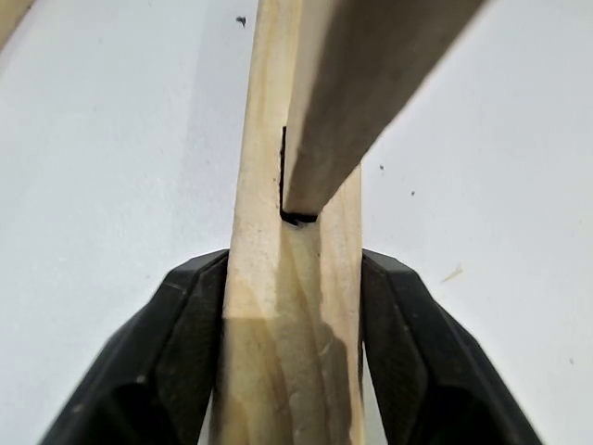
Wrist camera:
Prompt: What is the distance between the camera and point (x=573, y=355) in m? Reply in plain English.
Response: About 0.109 m.

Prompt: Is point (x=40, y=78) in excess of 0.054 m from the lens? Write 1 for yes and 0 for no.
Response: 1

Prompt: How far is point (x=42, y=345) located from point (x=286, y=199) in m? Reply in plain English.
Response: About 0.089 m, straight-line.

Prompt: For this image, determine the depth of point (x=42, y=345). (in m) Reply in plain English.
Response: The depth is 0.087 m.

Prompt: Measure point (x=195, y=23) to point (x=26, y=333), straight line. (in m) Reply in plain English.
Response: Estimated: 0.142 m.

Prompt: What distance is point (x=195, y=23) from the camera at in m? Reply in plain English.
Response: It's about 0.131 m away.

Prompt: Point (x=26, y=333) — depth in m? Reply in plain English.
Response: It's 0.088 m away.

